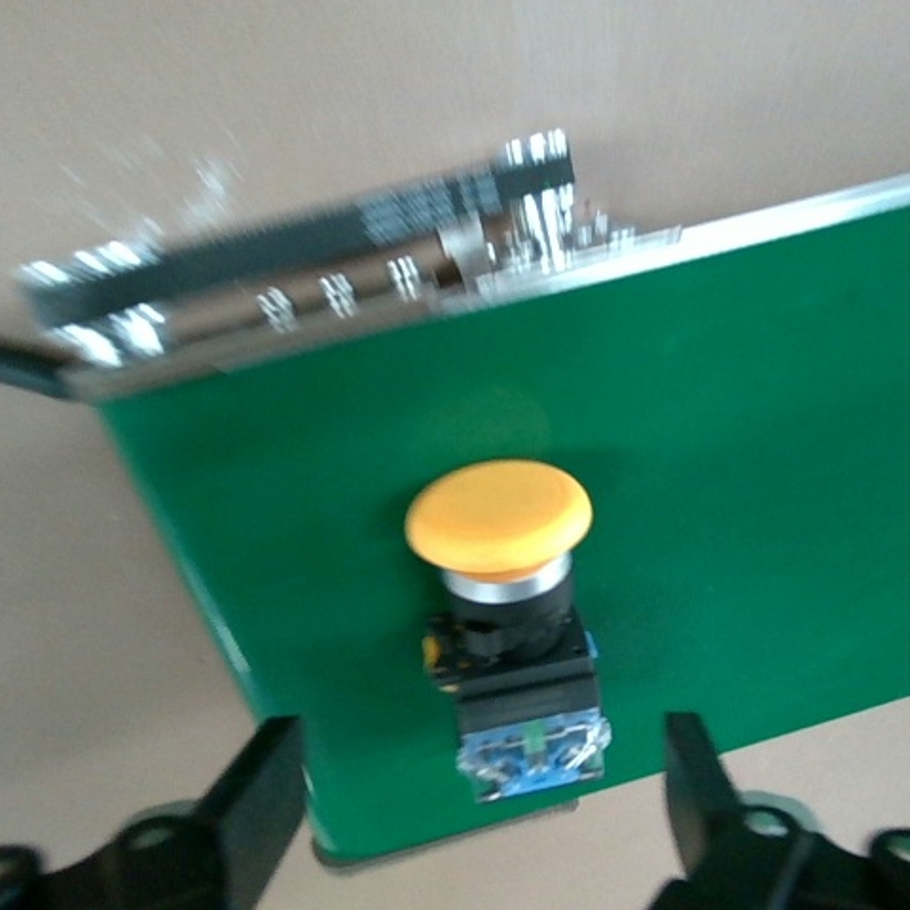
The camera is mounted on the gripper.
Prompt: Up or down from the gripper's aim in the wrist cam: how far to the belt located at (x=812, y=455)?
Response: 62 mm up

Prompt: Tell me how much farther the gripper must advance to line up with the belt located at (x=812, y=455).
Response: 26 mm

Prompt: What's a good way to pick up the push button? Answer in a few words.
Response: Grip its body from both sides

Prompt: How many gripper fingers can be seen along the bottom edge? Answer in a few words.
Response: Two gripper fingers

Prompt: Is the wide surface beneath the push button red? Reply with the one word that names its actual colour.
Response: Green

